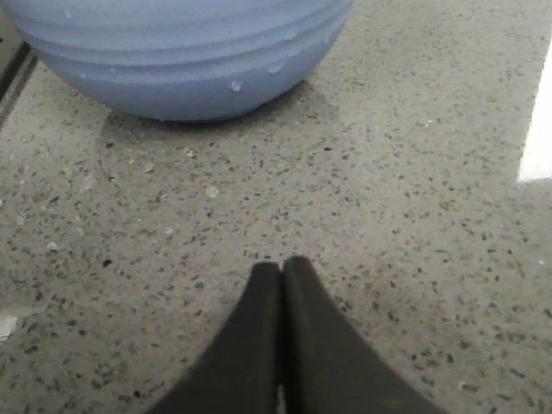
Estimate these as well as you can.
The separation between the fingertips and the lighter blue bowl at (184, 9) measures 0.090 m.
